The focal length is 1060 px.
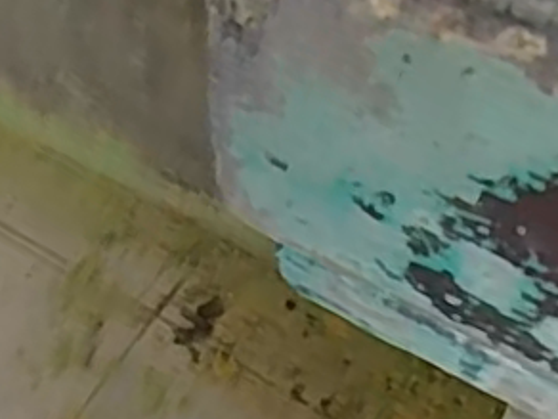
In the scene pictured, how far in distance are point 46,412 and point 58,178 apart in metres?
0.297

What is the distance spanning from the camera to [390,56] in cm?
13.0

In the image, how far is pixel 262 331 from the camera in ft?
3.753

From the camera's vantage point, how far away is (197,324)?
45.60 inches

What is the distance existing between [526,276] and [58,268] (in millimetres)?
1094

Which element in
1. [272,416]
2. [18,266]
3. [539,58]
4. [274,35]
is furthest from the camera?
[18,266]

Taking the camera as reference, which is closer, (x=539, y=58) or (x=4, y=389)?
(x=539, y=58)

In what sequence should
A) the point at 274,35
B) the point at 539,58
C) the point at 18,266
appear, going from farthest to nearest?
1. the point at 18,266
2. the point at 274,35
3. the point at 539,58

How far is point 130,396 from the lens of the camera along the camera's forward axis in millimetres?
1107

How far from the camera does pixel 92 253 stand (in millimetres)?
1212

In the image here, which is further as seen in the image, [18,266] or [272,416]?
[18,266]

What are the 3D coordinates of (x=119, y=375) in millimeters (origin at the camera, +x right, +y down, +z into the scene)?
(-169, 176, 1121)

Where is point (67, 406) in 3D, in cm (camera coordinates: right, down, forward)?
(-21.9, 20.4, 109.7)

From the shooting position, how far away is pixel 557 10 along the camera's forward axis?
0.374ft

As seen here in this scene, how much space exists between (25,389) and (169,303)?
7.08 inches

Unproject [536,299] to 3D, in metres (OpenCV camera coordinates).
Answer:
(0.036, 0.012, 0.150)

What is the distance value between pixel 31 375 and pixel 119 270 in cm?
15.8

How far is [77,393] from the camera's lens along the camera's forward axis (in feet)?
3.630

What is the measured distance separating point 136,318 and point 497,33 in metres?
1.068

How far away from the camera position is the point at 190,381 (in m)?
1.119

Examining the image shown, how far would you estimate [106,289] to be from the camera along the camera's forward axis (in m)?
1.186

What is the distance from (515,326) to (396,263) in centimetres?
2.0
